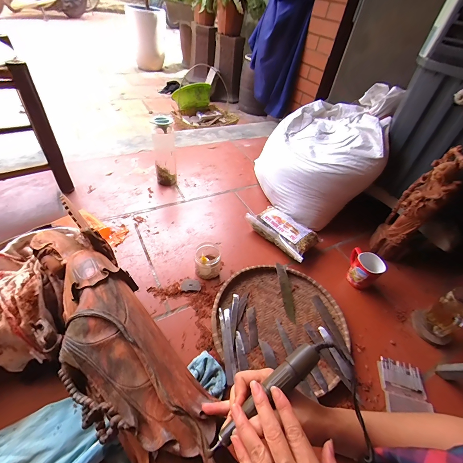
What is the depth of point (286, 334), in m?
0.625
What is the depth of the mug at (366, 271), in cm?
74.6
